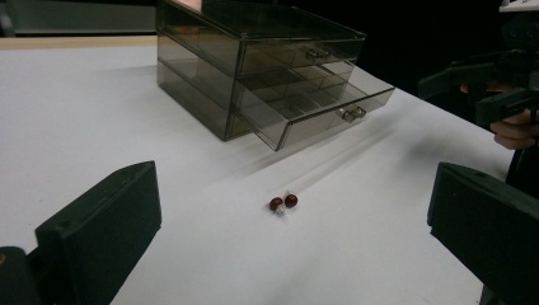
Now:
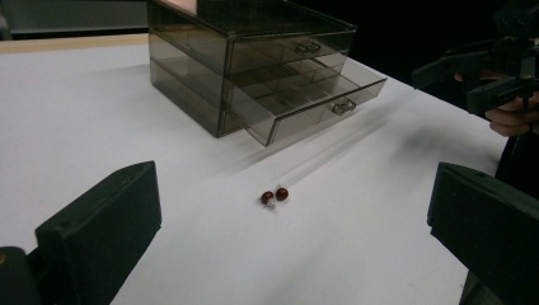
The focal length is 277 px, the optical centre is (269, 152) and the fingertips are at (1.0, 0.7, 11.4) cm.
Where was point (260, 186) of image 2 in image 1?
[268, 192]
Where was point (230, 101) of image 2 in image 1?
[240, 103]
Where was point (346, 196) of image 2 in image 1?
[354, 204]
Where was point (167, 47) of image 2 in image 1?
[176, 48]
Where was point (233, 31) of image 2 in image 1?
[245, 32]
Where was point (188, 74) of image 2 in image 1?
[197, 76]
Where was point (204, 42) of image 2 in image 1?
[214, 44]
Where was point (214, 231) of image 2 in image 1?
[220, 237]
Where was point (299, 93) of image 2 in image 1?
[308, 99]
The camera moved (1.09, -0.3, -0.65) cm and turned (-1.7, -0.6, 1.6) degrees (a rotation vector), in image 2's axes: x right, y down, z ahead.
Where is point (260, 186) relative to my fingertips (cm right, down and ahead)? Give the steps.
In image 1: (268, 192)
Lens distortion: small, but the point shifts too little to triangulate reliably
Estimated depth ≈ 25.4 cm
Right of the camera = (x - centre x) · depth / focal length = (260 - 269) · 25.4 / 277 = -0.8 cm
Down from the camera = (y - centre y) · depth / focal length = (186 - 152) · 25.4 / 277 = 3.1 cm
From the fingertips = (right, down, depth) - fingertips = (-0.8, 3.1, 25.4) - (1.0, 0.7, 11.4) = (-1.8, 2.4, 14.0) cm
If I closed now, would that point be between the fingertips? no
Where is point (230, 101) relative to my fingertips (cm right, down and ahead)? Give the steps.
In image 1: (240, 103)
Lens distortion: small
Without the rotation = (240, 103) rotated by (1.7, 0.6, -1.6) degrees = (241, 95)
Disparity in x = 241 - 230 = 11 px
Pixels from centre = 241 - 269 = -28 px
Depth = (focal length · move right - pixels from centre · move ahead) / disparity = (277 · 1.09 - (-28) · (-0.65)) / 11 = (301.93 - 18.2) / 11 = 283.73 / 11 = 25.8 cm
Right of the camera = (x - centre x) · depth / focal length = (230 - 269) · 25.8 / 277 = -3.6 cm
Down from the camera = (y - centre y) · depth / focal length = (101 - 152) · 25.8 / 277 = -4.8 cm
From the fingertips = (right, down, depth) - fingertips = (-3.6, -4.8, 25.8) - (1.0, 0.7, 11.4) = (-4.6, -5.5, 14.4) cm
If I closed now, would that point be between the fingertips? no
